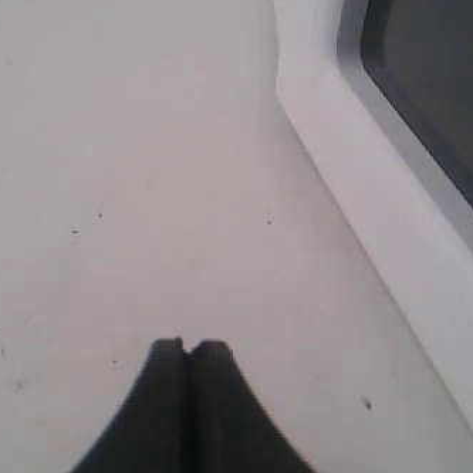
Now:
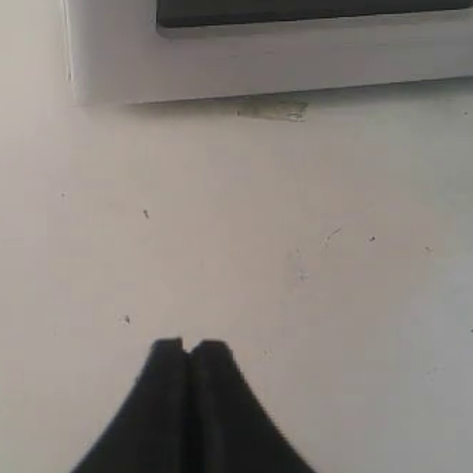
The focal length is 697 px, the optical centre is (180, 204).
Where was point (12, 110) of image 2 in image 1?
[204, 119]
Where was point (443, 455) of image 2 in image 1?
out of view
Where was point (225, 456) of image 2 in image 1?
on the gripper
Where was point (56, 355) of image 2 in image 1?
hidden
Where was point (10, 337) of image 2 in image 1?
hidden
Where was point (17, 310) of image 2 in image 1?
hidden
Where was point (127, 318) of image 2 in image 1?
[368, 401]
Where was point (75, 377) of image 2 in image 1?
out of view
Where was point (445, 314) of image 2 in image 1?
out of view
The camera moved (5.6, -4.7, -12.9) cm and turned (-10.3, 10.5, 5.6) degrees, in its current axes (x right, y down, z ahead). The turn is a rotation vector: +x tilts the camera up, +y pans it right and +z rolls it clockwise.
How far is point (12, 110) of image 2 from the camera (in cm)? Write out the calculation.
In image 1: (204, 119)
Lens distortion: small
Without the rotation = (204, 119) rotated by (10.3, -10.5, -5.6) degrees = (58, -10)
Parallax in y = -10 − 110 = -120 px
Pixels from centre = -10 − 204 = -214 px
Depth = (focal length × move down − pixels from centre × move ahead) / parallax = (697 × (-4.7) − (-214) × (-12.9)) / (-120) = (-3275.9 − 2760.6) / (-120) = -6036.5 / (-120) = 50.3 cm
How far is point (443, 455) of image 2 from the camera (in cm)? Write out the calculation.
In image 1: out of view, so can't triangulate
Depth by eye ≈ 36.7 cm
